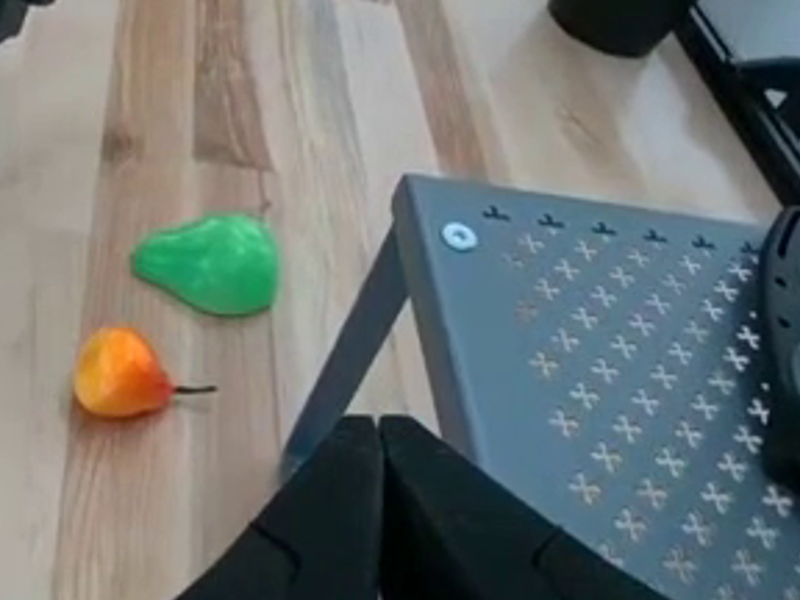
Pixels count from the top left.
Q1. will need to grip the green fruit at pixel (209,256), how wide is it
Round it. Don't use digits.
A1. Four centimetres.

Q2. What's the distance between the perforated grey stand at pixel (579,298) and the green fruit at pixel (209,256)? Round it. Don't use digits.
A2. Eighteen centimetres.

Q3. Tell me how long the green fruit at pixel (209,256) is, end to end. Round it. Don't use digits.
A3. Six centimetres.

